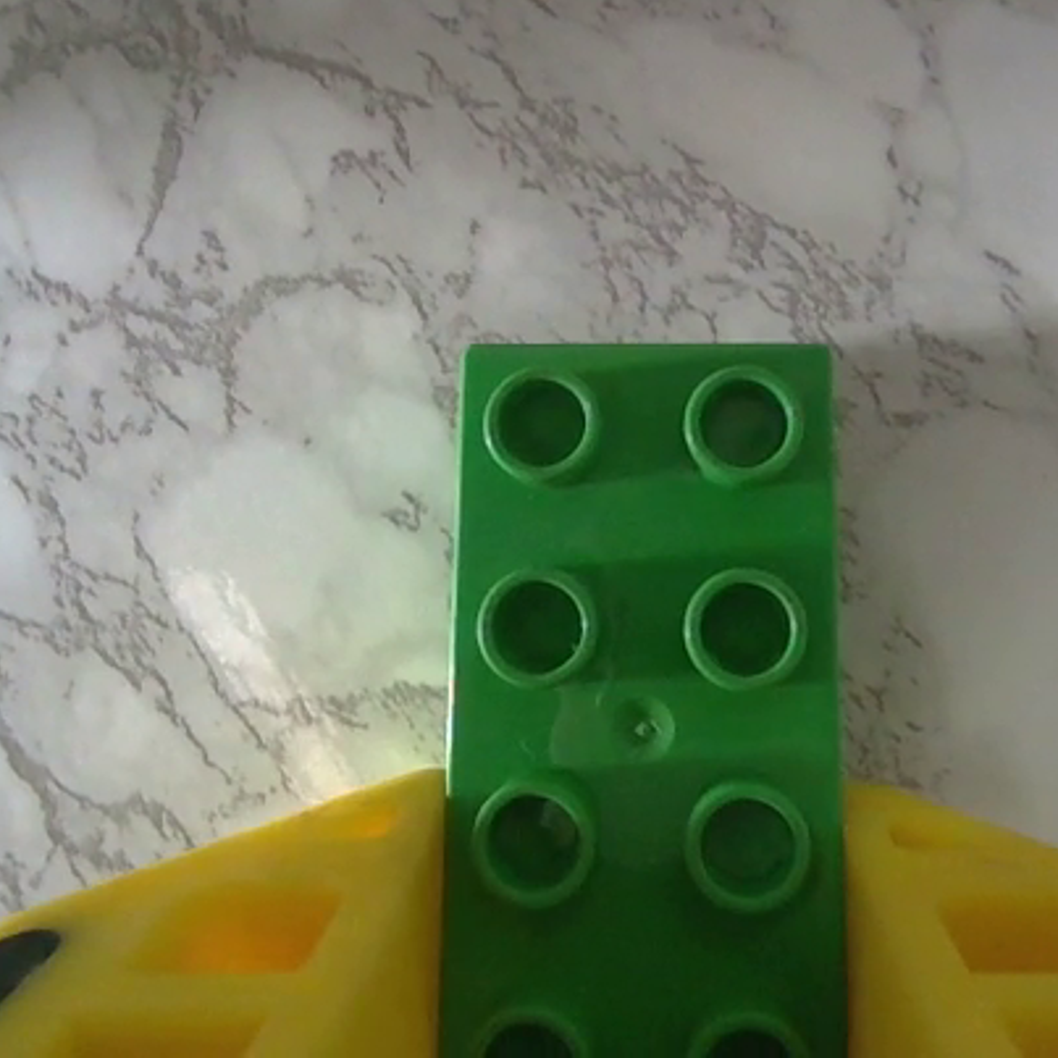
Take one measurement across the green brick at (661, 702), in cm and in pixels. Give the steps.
Real size ≈ 3.0 cm
Edges: (452, 702), (836, 702)
Size in the image = 836 − 452 = 384 px
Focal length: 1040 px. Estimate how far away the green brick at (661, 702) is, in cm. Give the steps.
Distance = focal length × real size ÷ size in the image = 1040 × 3.0 ÷ 384 = 8.1 cm
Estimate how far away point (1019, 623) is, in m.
0.100
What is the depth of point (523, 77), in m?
0.114
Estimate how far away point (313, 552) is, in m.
0.107
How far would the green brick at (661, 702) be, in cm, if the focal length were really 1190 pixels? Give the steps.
Distance = focal length × real size ÷ size in the image = 1190 × 3.0 ÷ 384 = 9.3 cm
